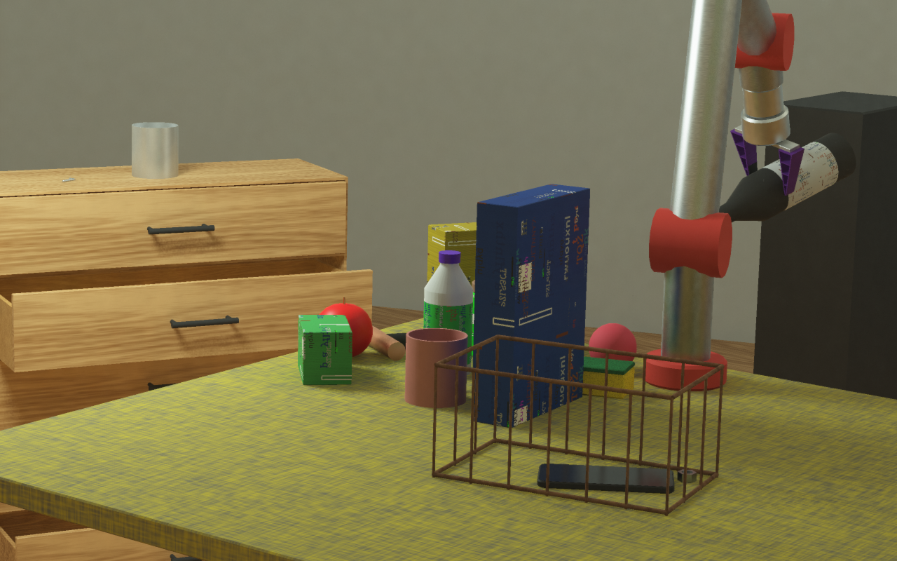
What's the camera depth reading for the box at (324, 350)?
2.83 meters

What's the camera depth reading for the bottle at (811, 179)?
3.36 meters

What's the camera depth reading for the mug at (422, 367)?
2.73 meters

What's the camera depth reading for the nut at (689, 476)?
2.43 meters

